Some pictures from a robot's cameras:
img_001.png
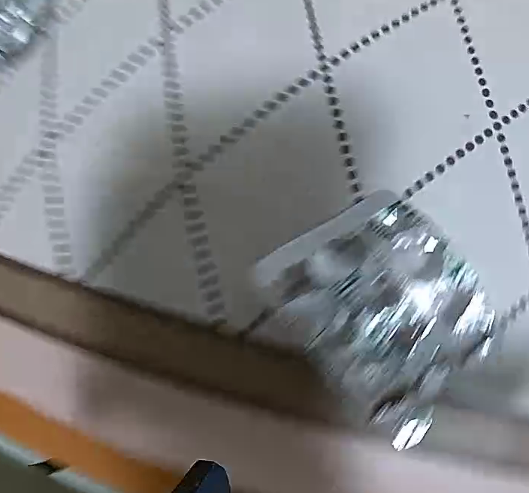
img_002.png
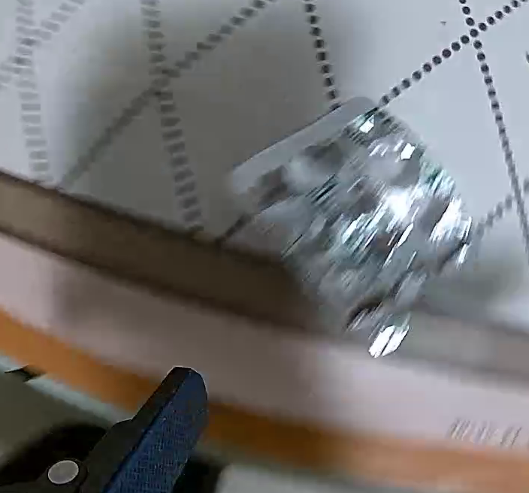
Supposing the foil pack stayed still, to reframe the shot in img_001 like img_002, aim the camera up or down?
down
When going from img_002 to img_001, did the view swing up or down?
up
